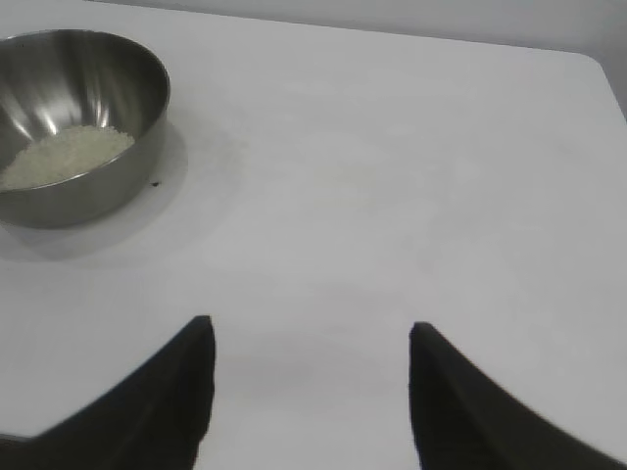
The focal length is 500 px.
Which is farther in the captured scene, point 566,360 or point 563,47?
point 563,47

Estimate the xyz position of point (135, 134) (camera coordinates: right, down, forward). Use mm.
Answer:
(-158, -78, 440)

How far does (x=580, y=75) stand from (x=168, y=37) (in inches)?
17.60

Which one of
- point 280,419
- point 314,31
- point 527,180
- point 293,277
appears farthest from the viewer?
point 314,31

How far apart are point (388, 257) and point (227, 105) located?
0.743 feet

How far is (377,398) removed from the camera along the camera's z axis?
32.2cm

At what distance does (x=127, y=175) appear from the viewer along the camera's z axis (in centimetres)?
36.7

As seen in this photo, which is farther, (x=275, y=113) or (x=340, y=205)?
(x=275, y=113)

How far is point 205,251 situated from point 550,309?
0.840 feet

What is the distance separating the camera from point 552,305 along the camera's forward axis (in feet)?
1.200

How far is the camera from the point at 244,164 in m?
0.441

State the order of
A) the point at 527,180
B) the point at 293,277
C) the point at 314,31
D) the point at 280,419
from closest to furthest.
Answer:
the point at 280,419
the point at 293,277
the point at 527,180
the point at 314,31

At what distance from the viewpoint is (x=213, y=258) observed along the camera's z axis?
0.379 meters

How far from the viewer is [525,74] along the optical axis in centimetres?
53.7

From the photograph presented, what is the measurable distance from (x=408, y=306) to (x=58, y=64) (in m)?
0.352

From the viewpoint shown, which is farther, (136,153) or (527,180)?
(527,180)

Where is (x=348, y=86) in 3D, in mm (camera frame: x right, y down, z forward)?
(32, -141, 514)

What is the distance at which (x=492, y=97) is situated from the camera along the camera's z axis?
1.676 ft

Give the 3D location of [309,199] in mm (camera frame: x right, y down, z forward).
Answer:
(-6, -21, 417)

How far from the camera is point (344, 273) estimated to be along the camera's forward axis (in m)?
0.374

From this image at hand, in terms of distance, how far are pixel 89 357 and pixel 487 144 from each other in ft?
1.219

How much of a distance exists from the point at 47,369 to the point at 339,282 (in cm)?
20.1

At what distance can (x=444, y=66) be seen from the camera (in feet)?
1.778
